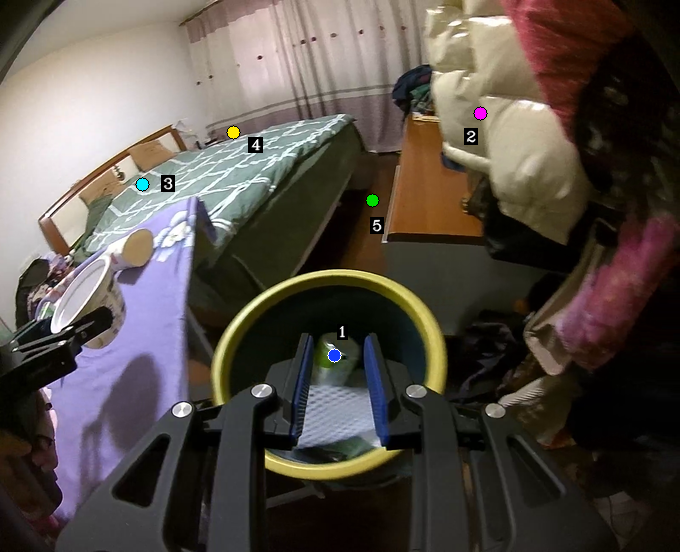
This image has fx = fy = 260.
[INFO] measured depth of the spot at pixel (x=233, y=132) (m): 2.8
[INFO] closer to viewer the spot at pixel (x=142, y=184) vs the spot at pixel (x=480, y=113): spot at pixel (x=480, y=113)
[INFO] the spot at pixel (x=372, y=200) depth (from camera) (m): 2.0
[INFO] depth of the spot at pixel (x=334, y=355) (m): 0.3
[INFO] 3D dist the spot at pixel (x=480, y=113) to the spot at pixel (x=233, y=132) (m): 3.5
